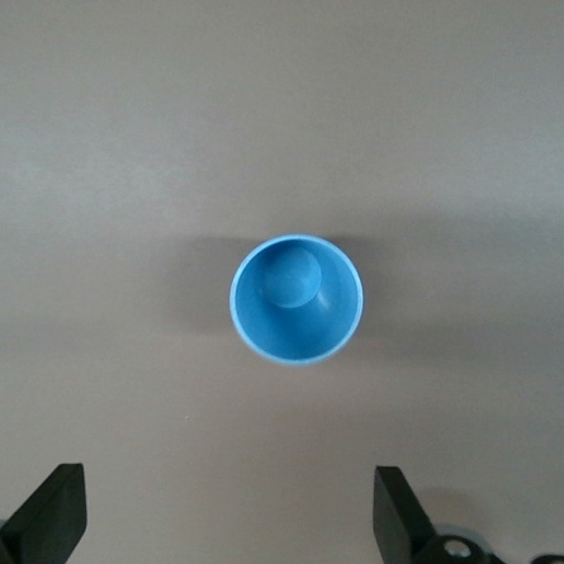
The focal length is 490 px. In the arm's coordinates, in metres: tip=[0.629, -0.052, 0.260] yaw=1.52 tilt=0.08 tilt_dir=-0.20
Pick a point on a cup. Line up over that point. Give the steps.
Cup: at (297, 290)
Spot straight below the gripper: (251, 333)
Error right in the image ≈ 0.039 m
Error up in the image ≈ 0.035 m
Image right, in the arm's axes = (cos(yaw), sin(yaw)) = (cos(1.52), sin(1.52)) = (0.051, 0.999)
Image up, in the arm's axes = (-sin(yaw), cos(yaw)) = (-0.999, 0.051)
Move = error right × image right + error up × image up = 0.039 × (0.051, 0.999) + 0.035 × (-0.999, 0.051) = (-0.033, 0.041) m
New position = tip + move = (0.629, -0.052) + (-0.033, 0.041) = (0.596, -0.011) m
Length of the move = √((-0.033)² + 0.041²) = 0.053 m
Already lined up (within 0.02 m)? 0.053 ≥ 0.02, so no
